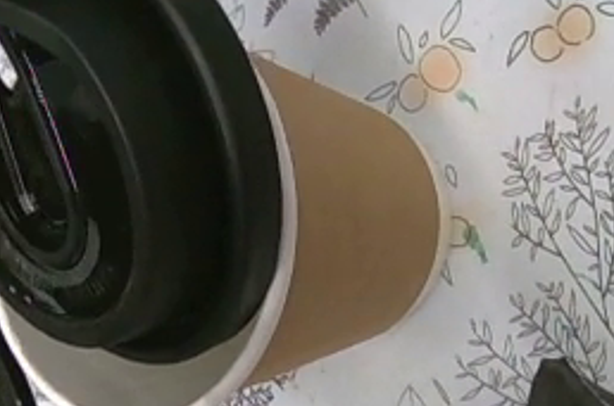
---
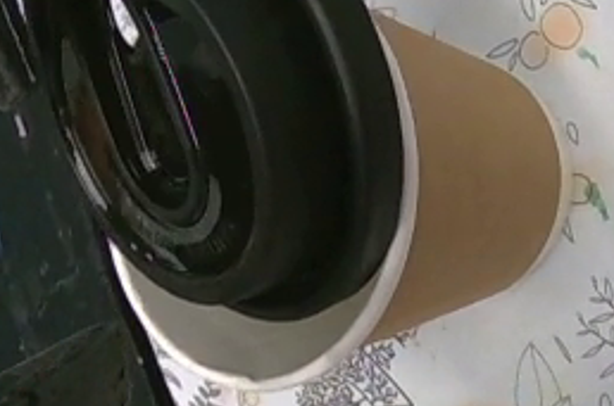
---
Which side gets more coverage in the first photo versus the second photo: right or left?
right

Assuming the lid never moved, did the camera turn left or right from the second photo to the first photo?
right

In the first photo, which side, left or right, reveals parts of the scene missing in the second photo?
right

